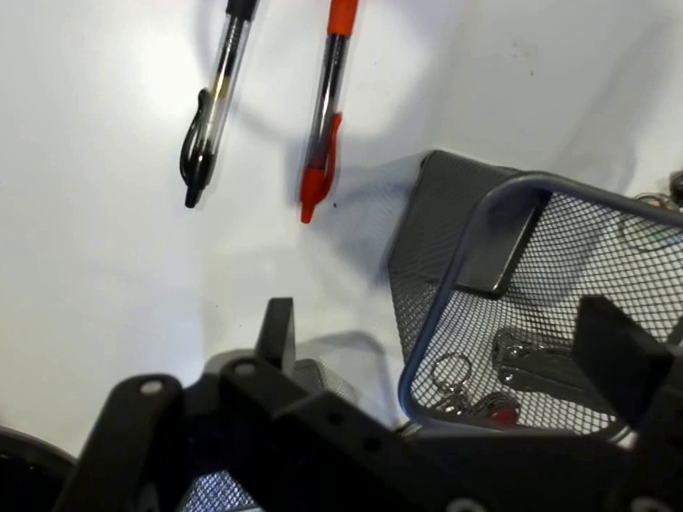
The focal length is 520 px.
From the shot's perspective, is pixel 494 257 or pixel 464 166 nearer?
pixel 464 166

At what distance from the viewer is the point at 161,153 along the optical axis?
0.253 m

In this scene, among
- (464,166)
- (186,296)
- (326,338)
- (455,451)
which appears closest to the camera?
(455,451)

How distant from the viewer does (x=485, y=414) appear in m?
0.321

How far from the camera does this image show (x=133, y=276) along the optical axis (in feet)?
0.903

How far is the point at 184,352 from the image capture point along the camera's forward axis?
0.296 meters

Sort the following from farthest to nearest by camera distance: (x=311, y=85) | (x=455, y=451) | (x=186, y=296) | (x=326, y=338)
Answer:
(x=326, y=338), (x=186, y=296), (x=311, y=85), (x=455, y=451)

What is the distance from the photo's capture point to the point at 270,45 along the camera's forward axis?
0.789ft

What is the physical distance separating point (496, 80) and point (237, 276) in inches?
6.48

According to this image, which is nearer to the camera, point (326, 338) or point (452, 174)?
point (452, 174)

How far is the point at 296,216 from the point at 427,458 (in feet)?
0.663

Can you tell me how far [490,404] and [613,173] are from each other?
0.153 m

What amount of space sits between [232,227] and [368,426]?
0.644 ft

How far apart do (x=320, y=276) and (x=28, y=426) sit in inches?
7.68

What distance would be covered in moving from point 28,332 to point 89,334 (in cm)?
3.2

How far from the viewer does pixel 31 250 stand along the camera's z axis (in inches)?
10.42

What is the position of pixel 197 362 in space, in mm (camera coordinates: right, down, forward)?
(-83, 61, 300)

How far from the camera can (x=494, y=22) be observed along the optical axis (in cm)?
24.3

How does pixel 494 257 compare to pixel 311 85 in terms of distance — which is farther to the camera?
pixel 494 257

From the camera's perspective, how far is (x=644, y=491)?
0.072 metres

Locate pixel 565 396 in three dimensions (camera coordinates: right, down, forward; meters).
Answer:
(0.135, 0.085, 0.317)

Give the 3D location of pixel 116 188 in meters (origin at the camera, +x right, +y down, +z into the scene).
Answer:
(-0.111, -0.034, 0.257)

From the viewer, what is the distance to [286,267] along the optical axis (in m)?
0.281
